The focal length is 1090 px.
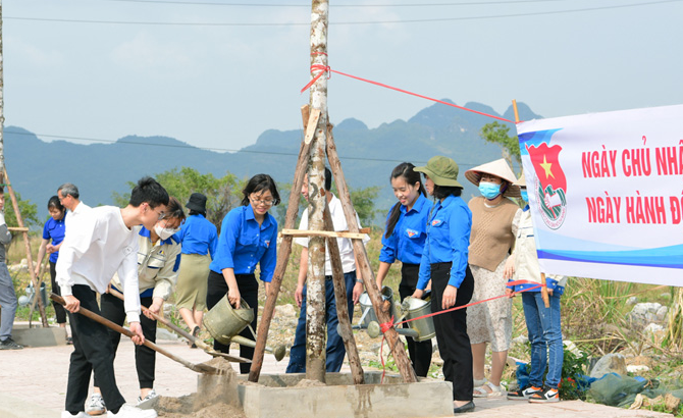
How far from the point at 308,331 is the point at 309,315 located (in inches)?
4.8

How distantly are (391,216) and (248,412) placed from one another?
2271 millimetres

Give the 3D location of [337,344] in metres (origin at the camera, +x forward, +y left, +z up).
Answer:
(8.89, 0.03, -1.11)

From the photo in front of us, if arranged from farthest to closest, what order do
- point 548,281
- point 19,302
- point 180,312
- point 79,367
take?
point 19,302 → point 180,312 → point 548,281 → point 79,367

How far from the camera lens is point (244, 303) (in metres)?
8.86

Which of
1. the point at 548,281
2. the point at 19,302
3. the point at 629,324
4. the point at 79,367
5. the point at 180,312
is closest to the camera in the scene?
the point at 79,367

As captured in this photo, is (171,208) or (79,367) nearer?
(79,367)

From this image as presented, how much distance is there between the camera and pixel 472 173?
360 inches

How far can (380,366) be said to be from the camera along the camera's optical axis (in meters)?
11.5

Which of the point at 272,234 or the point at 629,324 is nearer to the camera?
the point at 272,234

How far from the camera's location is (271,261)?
9.22 m

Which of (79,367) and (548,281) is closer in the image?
(79,367)

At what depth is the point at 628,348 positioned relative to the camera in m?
11.5

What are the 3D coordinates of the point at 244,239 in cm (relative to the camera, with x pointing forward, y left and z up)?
(886, 79, -24)

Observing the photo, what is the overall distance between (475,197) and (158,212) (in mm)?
3071

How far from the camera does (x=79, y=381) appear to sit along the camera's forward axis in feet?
23.1

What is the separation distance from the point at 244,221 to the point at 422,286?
156cm

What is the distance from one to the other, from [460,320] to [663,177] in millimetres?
2906

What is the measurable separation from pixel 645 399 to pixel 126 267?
4.23 metres

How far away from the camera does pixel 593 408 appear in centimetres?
840

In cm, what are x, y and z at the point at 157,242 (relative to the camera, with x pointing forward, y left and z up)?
(939, 158, -29)

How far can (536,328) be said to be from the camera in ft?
29.0

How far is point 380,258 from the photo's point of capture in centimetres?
925
